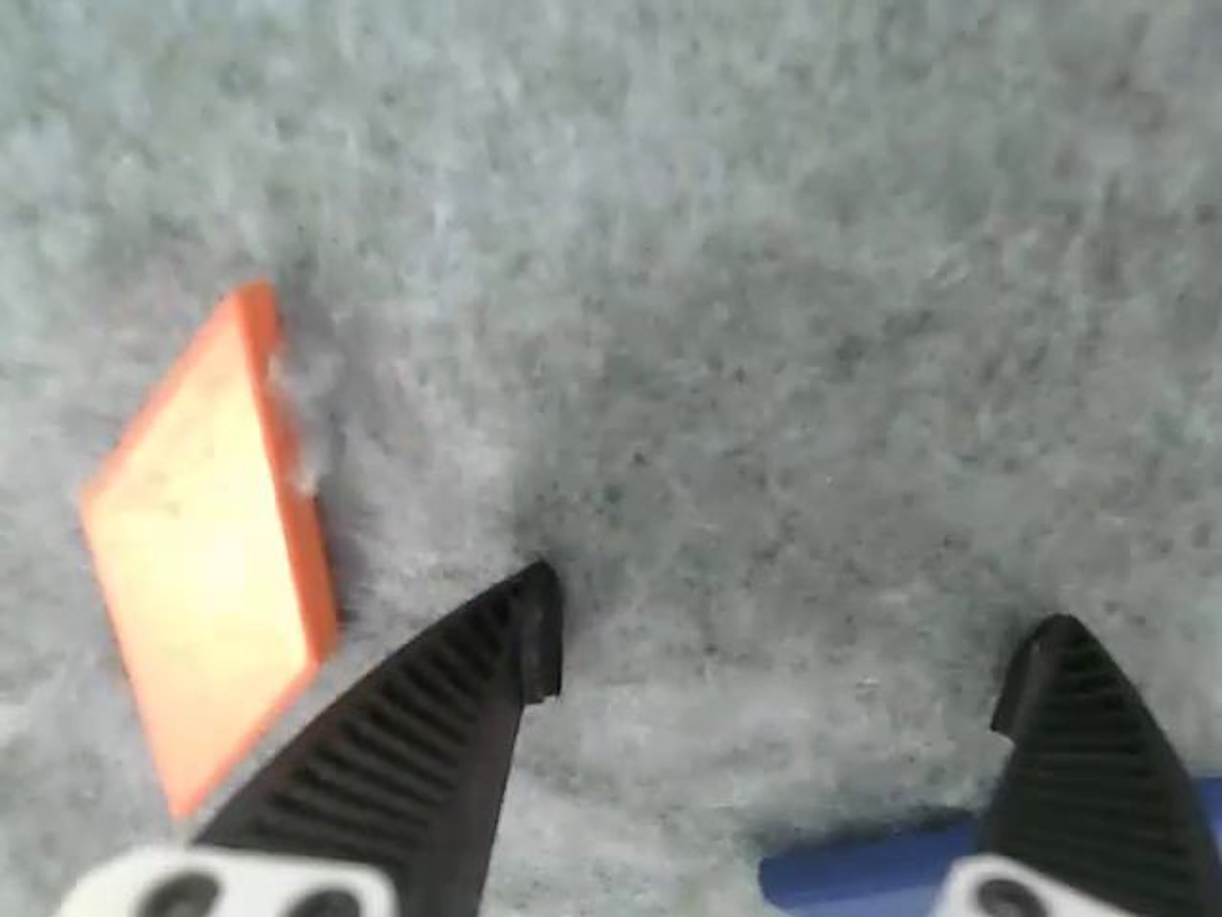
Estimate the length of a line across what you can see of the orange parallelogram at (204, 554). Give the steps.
Physical size ≈ 2.9 cm
Opposite edges: (100, 587), (319, 518)
Size in the image = sqrt((319 - 100)^2 + (587 - 518)^2) = 230 px
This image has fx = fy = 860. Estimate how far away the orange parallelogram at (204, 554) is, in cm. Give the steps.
Distance = focal length * physical size / size in the image = 860 * 2.9 / 230 = 10.8 cm
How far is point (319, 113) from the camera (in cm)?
9.6
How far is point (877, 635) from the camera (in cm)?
11.8
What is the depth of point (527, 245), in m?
0.101
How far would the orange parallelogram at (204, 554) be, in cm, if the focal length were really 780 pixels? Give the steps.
Distance = focal length * physical size / size in the image = 780 * 2.9 / 230 = 9.8 cm
